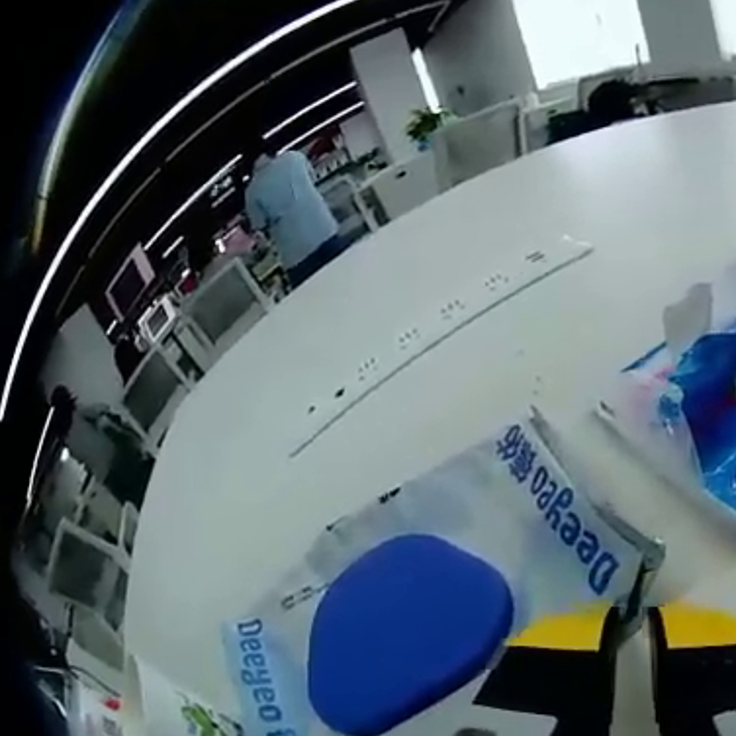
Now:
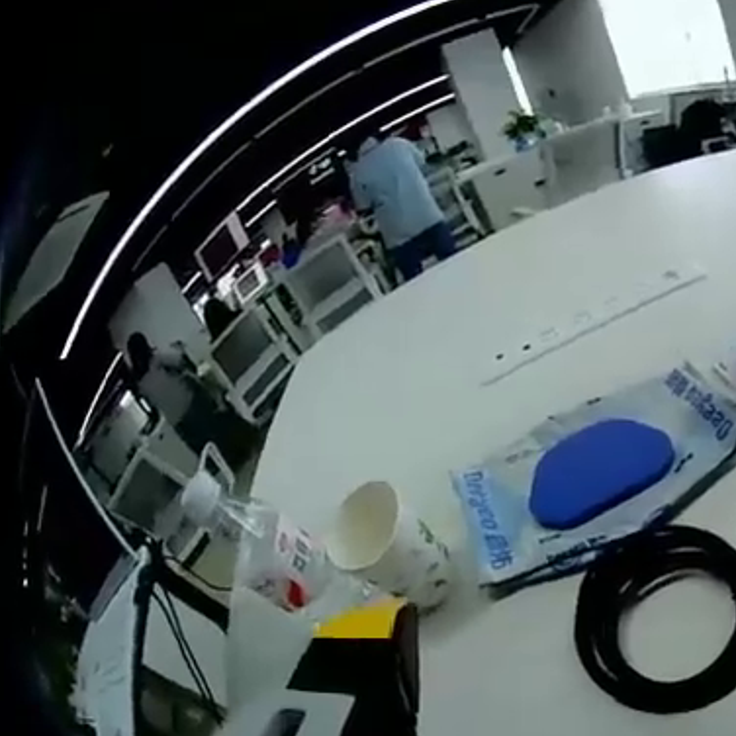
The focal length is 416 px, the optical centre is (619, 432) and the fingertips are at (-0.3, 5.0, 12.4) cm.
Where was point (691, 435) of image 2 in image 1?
[544, 575]
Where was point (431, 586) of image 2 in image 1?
out of view
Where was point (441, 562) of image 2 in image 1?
out of view
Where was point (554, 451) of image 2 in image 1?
[334, 593]
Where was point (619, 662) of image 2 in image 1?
out of view
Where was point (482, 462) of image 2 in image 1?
[259, 604]
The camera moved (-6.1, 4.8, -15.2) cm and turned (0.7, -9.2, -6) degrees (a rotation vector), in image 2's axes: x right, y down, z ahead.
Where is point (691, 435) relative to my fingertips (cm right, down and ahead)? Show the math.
In image 1: (544, 575)
Lens distortion: small
Without the rotation = (544, 575) rotated by (-0.7, 9.2, 6) degrees = (597, 573)
Disparity in y = 573 - 435 = 138 px
Pixels from centre = 573 - 432 = 141 px
Depth = (focal length * move down - pixels from centre * move ahead) / disparity = (416 * 4.8 - 141 * (-15.2)) / 138 = (1996.8 - (-2143.2)) / 138 = 4140 / 138 = 30.0 cm
Right of the camera = (x - centre x) * depth / focal length = (691 - 619) * 30.0 / 416 = 5.2 cm
Down from the camera = (y - centre y) * depth / focal length = (435 - 432) * 30.0 / 416 = 0.2 cm
From the fingertips = (right, down, depth) - fingertips = (5.2, 0.2, 30.0) - (-0.3, 5.0, 12.4) = (5.5, -4.8, 17.6) cm
Would closing now pinch that exact spot? no
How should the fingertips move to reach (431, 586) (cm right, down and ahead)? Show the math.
In image 1: out of view, so can't triangulate
Depth by eye ≈ 24.8 cm
Right of the camera ≈ -12.8 cm
Down from the camera ≈ 10.5 cm
From the fingertips = (right, down, depth) - fingertips = (-12.8, 10.5, 24.8) - (-0.3, 5.0, 12.4) = (-12.5, 5.5, 12.4) cm
Would closing now pinch that exact spot? no
